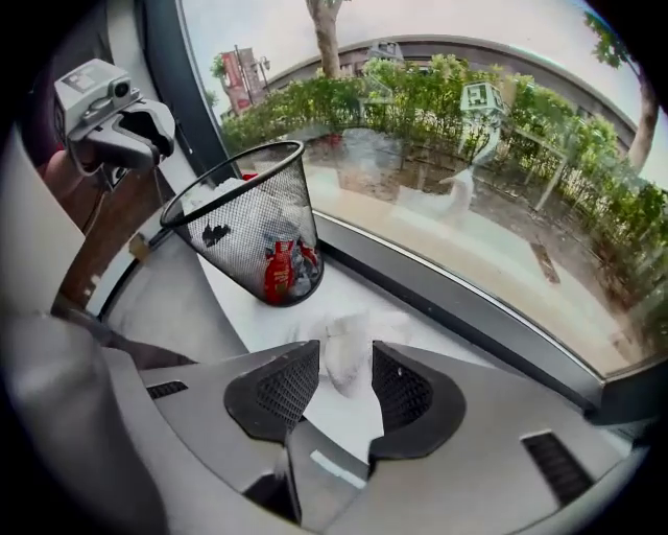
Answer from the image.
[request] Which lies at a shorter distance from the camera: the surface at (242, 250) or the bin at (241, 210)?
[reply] bin at (241, 210)
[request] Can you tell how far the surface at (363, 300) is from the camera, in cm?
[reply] 30.1
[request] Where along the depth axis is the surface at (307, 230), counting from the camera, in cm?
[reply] 25.3
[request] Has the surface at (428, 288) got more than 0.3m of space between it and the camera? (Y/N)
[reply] N.
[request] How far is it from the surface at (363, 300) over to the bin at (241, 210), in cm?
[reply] 25.1
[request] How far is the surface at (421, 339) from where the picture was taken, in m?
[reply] 0.242
